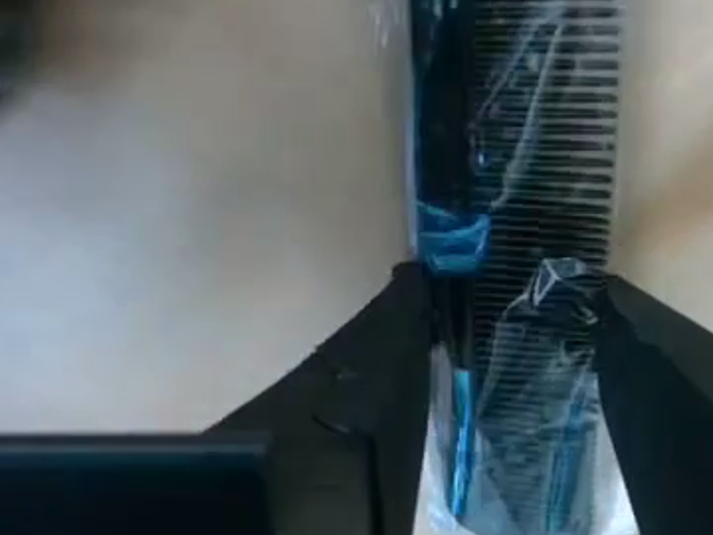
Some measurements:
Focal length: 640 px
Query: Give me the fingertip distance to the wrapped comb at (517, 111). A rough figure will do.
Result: 3 centimeters
